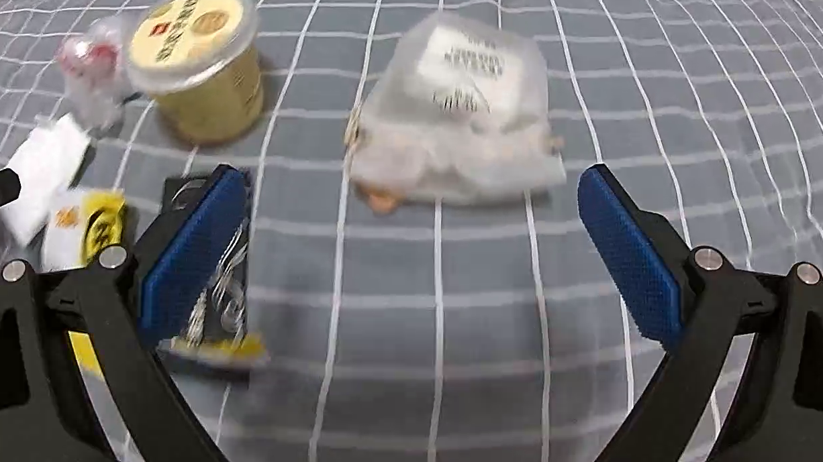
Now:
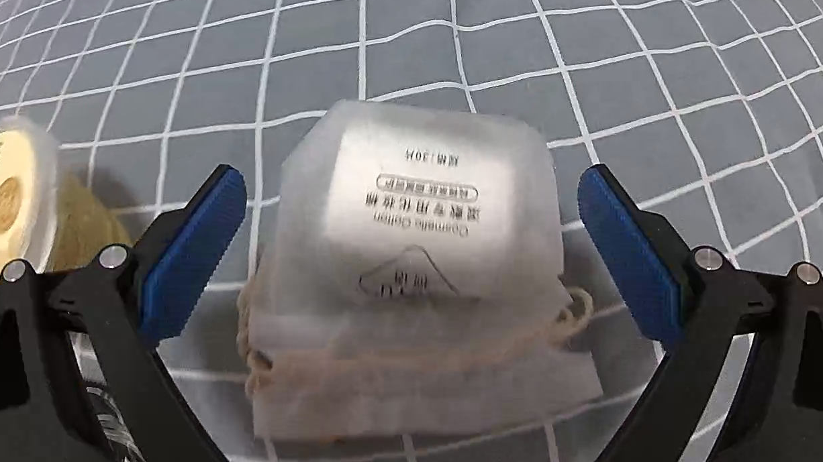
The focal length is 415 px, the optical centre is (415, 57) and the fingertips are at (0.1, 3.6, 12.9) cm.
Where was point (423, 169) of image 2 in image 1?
[476, 47]
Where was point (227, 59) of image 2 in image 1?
[348, 0]
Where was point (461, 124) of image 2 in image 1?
[500, 34]
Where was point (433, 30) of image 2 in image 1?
[486, 5]
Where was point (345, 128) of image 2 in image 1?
[436, 24]
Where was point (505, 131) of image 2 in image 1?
[522, 40]
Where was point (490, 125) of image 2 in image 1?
[514, 36]
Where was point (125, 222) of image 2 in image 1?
[266, 79]
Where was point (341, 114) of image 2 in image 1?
[434, 19]
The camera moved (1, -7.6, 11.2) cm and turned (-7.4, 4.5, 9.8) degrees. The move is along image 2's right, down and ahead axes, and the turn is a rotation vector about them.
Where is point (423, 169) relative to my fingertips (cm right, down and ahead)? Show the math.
Match in image 1: (476, 47)
Lens distortion: small
With the camera's turn undone = (476, 47) rotated by (7.4, -4.5, -9.8) degrees = (437, -14)
Shift in y = -14 − 169 = -183 px
Pixels from centre = -14 − 57 = -71 px
Depth = (focal length × move down − pixels from centre × move ahead) / shift = (415 × (-7.6) − (-71) × 11.2) / (-183) = (-3154 − (-795.2)) / (-183) = -2358.8 / (-183) = 12.9 cm
Right of the camera = (x − centre x) × depth / focal length = (423 − 415) × 12.9 / 415 = 0.2 cm
Down from the camera = (y − centre y) × depth / focal length = (169 − 57) × 12.9 / 415 = 3.5 cm
Offset = (right, down, depth) − fingertips = (0.2, 3.5, 12.9) − (0.1, 3.6, 12.9) = (0.1, -0.1, 0.0) cm
Between the fingers? yes
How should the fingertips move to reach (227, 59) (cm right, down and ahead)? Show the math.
Match in image 1: (348, 0)
Lens distortion: small
With the camera's turn undone = (348, 0) rotated by (7.4, -4.5, -9.8) degrees = (298, -41)
Shift in y = -41 − 59 = -100 px
Pixels from centre = -41 − 57 = -98 px
Depth = (focal length × move down − pixels from centre × move ahead) / shift = (415 × (-7.6) − (-98) × 11.2) / (-100) = (-3154 − (-1097.6)) / (-100) = -2056.4 / (-100) = 20.6 cm
Right of the camera ≈ -10.0 cm
Down from the camera ≈ 0.1 cm
Offset = (right, down, depth) − fingertips = (-10.0, 0.1, 20.6) − (0.1, 3.6, 12.9) = (-10.1, -3.5, 7.7) cm
Between the fingers? no
